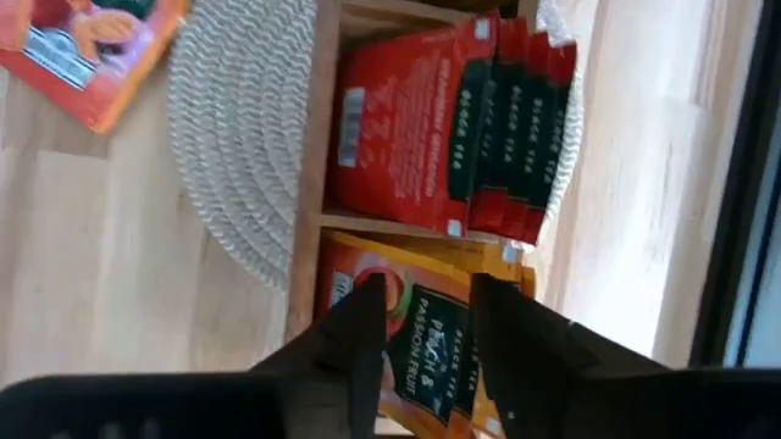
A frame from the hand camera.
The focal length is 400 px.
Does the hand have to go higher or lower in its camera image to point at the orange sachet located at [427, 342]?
Down

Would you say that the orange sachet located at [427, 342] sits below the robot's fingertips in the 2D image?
Yes

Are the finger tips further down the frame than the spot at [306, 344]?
No

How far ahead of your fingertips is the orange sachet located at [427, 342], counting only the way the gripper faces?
~0.018m

